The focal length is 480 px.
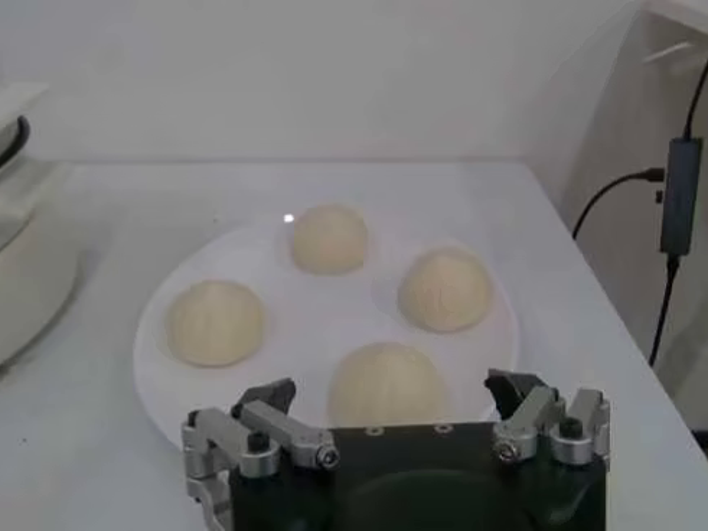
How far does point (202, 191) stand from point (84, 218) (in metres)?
0.142

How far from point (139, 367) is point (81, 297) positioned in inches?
5.77

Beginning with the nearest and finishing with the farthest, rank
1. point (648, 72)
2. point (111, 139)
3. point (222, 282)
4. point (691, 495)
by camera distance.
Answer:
1. point (691, 495)
2. point (222, 282)
3. point (648, 72)
4. point (111, 139)

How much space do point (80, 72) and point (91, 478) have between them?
53.5 centimetres

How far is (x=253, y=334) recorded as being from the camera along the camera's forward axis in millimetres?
404

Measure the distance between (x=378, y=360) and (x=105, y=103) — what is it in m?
0.548

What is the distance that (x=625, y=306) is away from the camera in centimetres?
67.8

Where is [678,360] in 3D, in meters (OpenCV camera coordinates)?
(0.435, 0.127, 0.618)

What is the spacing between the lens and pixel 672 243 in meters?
0.484

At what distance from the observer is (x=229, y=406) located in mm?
347

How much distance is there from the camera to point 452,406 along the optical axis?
34.5 cm

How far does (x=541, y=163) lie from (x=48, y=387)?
65.6 cm

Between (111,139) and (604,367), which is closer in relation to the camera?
(604,367)

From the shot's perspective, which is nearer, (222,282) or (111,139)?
(222,282)

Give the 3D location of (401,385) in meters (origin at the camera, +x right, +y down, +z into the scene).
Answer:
(0.035, 0.088, 0.345)

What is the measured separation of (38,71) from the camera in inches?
24.63

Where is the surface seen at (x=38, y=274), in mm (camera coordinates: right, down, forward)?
(-275, 8, 418)

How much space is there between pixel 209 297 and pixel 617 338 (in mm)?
356

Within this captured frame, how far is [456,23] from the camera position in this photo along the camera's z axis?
0.582 metres

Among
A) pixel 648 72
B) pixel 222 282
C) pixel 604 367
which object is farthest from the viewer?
pixel 648 72

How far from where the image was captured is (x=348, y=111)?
656 mm

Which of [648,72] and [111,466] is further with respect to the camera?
[648,72]

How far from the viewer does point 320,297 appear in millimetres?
446
